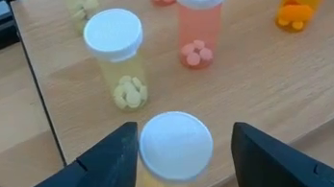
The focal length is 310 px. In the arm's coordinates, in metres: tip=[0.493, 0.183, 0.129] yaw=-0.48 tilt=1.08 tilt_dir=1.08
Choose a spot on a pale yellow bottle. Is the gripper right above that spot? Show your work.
Pale yellow bottle: at (174, 156)
Where the gripper would land: (182, 146)
Gap right in the image: about -0.003 m
Gap up in the image: about -0.004 m
Image right, in the arm's axes = (cos(yaw), sin(yaw)) = (cos(-0.48), sin(-0.48)) = (0.887, -0.462)
Image up, in the arm's axes = (-sin(yaw), cos(yaw)) = (0.462, 0.887)
Move = gap right * image right + gap up * image up = -0.003 * (0.887, -0.462) + (-0.004) * (0.462, 0.887) = (-0.005, -0.002) m
Goal = tip + move = (0.493, 0.183) + (-0.005, -0.002) = (0.488, 0.181) m
Distance to move = sqrt((-0.005)^2 + (-0.002)^2) = 0.005 m
Lined up (within 0.02 m)? 0.005 < 0.02, so yes
